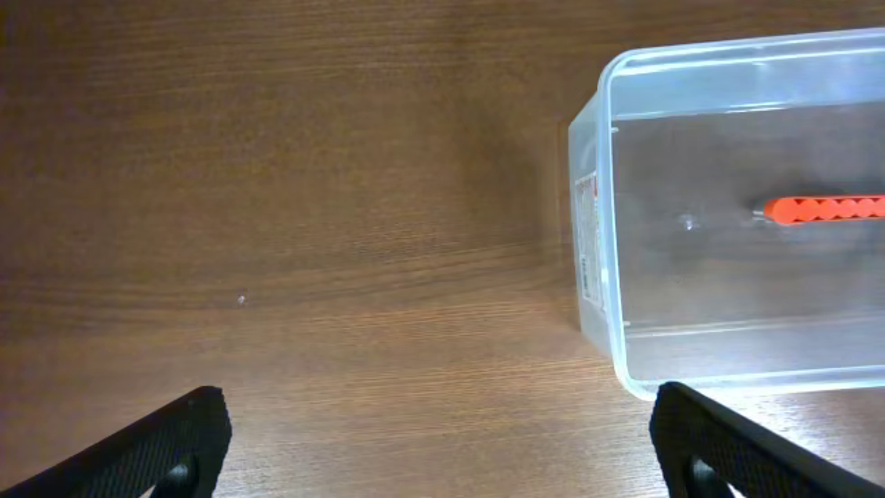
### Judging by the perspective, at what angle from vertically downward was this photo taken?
1°

